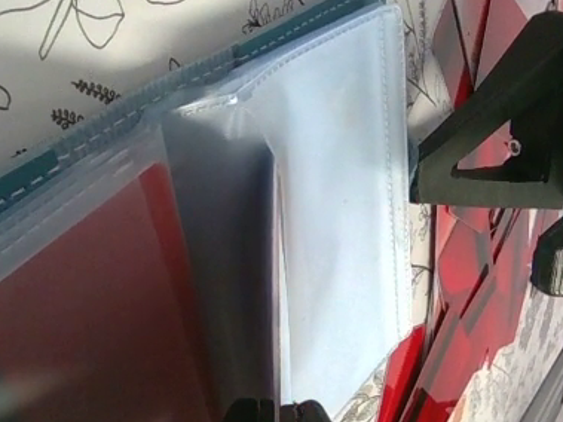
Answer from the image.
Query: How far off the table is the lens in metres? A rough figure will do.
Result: 0.07 meters
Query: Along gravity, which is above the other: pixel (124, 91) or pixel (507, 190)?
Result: pixel (507, 190)
